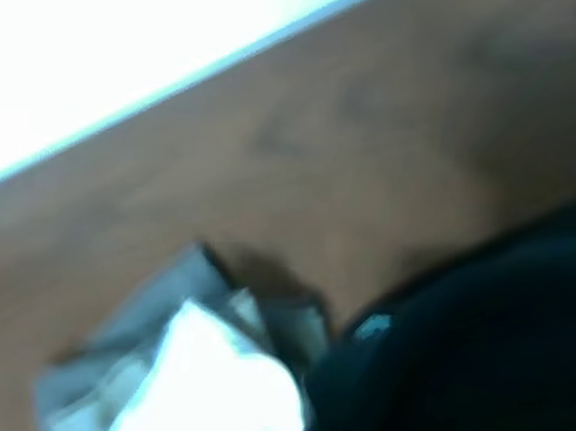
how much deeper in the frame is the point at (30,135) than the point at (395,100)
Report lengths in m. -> about 0.166 metres
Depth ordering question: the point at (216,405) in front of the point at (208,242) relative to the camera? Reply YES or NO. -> YES
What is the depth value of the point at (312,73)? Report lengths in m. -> about 0.499 metres
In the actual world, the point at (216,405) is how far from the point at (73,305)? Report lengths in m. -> about 0.273 metres
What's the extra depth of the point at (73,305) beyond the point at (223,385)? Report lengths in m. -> about 0.211 metres
